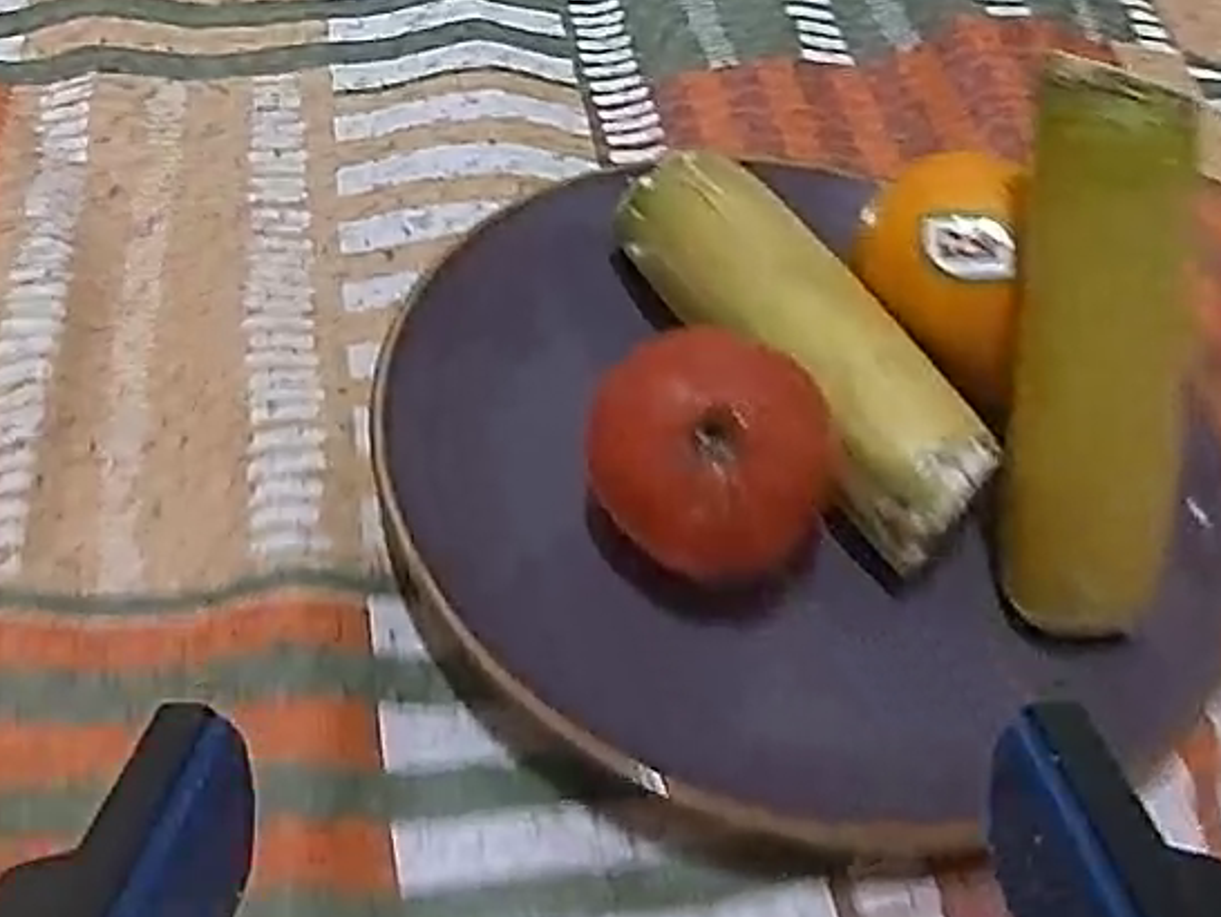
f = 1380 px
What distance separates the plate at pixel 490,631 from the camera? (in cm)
24.3 cm
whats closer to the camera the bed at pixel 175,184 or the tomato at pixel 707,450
The tomato
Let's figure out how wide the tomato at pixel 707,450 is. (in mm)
48 mm
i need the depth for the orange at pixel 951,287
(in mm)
284 mm
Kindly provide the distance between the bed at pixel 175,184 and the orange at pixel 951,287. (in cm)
20.9 cm
